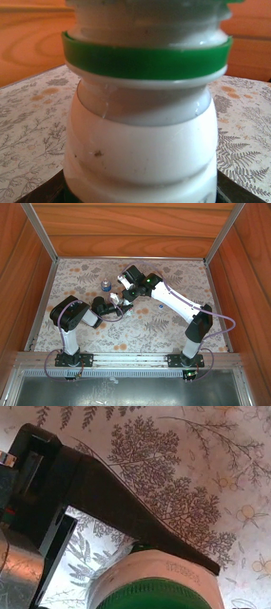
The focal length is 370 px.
lens-to-surface at (x=39, y=577) distance ... 8.7 cm.
closest between the surface at (x=40, y=415) and the surface at (x=40, y=565) ... The surface at (x=40, y=565).
the surface at (x=143, y=418) z-depth ... 30.0 cm.
